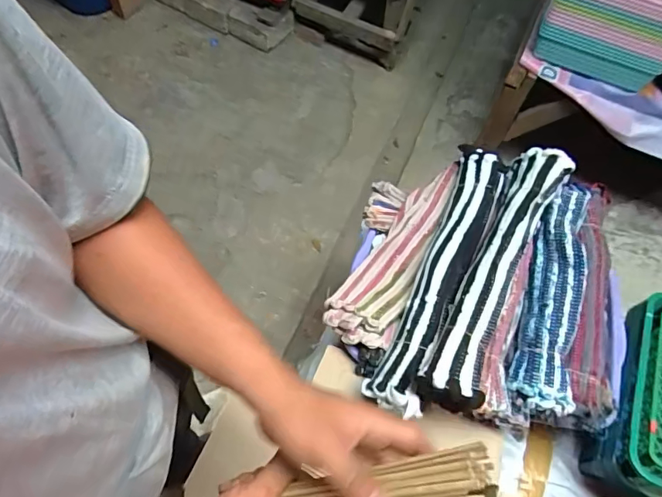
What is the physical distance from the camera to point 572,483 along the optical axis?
78.0 centimetres

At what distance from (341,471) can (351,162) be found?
139.1cm

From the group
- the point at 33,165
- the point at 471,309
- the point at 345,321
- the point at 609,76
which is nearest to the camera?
the point at 33,165

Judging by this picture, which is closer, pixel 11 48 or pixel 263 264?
pixel 11 48

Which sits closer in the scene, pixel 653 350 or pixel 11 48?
pixel 11 48

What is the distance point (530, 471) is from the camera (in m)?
0.79

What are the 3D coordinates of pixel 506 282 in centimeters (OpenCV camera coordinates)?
(24.0, 4.6, 63.2)

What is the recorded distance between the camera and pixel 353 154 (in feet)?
5.37

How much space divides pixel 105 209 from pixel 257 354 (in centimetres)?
14.6

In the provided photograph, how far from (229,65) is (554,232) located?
134.4cm

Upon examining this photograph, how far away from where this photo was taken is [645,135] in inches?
51.25

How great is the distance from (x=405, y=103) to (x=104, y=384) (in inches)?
65.49

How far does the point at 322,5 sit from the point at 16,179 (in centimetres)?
168.9

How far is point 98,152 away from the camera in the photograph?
29.9cm

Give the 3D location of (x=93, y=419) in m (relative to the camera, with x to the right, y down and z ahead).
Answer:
(-0.145, 0.104, 0.282)

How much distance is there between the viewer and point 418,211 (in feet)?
2.54

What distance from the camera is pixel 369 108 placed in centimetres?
175.6

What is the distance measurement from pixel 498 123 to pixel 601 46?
0.35 m

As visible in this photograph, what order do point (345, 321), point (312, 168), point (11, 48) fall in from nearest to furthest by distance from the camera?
point (11, 48), point (345, 321), point (312, 168)

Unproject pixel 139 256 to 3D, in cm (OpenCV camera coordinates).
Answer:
(-14.1, 0.6, 33.9)

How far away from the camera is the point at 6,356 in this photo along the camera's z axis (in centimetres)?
21.9

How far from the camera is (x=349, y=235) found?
4.720 ft

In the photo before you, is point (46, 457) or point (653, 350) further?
point (653, 350)
